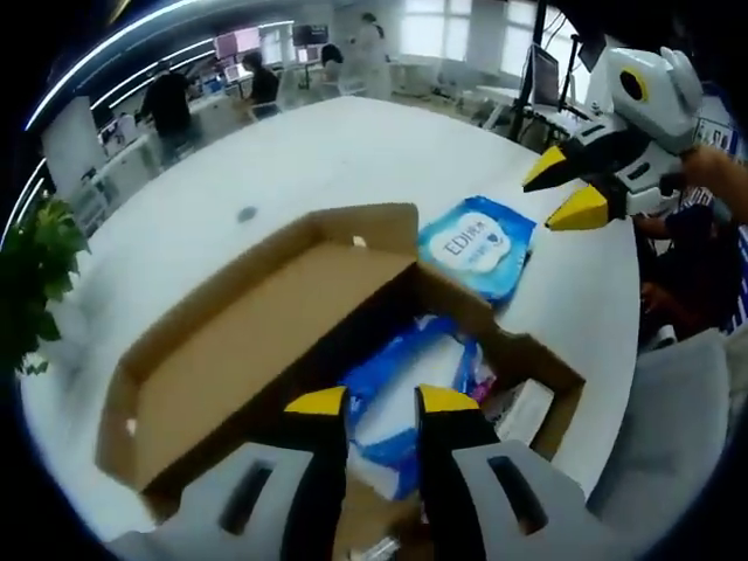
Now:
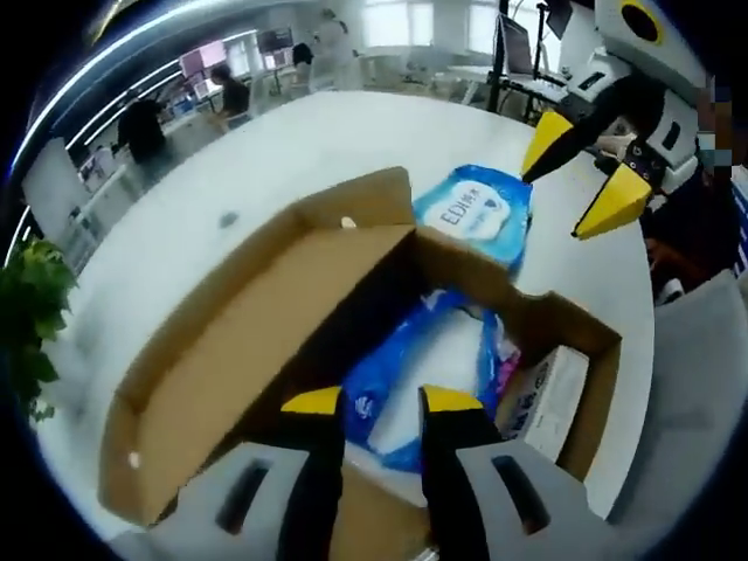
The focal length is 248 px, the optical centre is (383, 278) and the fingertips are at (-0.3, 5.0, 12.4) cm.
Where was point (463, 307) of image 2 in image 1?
[450, 332]
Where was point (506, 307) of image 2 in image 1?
[487, 339]
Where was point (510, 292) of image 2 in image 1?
[491, 328]
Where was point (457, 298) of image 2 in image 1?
[446, 324]
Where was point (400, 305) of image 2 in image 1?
[394, 324]
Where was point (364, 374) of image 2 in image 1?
[357, 379]
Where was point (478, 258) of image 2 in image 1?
[467, 296]
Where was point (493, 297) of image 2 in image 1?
[477, 329]
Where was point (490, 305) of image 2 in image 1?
[473, 334]
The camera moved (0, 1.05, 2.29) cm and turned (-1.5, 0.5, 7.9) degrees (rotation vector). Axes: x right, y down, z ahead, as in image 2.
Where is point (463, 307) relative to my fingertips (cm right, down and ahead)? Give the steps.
In image 1: (450, 332)
Lens distortion: small
Without the rotation = (450, 332) rotated by (1.5, -0.5, -7.9) degrees = (454, 316)
Disparity in x = 454 − 463 = -9 px, too small to triangulate
Depth by eye ≈ 17.4 cm
Right of the camera ≈ 5.9 cm
Down from the camera ≈ 2.2 cm
From the fingertips = (right, down, depth) − fingertips = (5.9, 2.2, 17.4) − (-0.3, 5.0, 12.4) = (6.2, -2.8, 5.0) cm
Between the fingers? no
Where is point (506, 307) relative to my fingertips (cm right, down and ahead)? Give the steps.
In image 1: (487, 339)
Lens distortion: too large to triangulate
Depth by eye ≈ 14.1 cm
Right of the camera ≈ 7.8 cm
Down from the camera ≈ 1.8 cm
From the fingertips = (right, down, depth) − fingertips = (7.8, 1.8, 14.1) − (-0.3, 5.0, 12.4) = (8.1, -3.2, 1.7) cm
Between the fingers? no
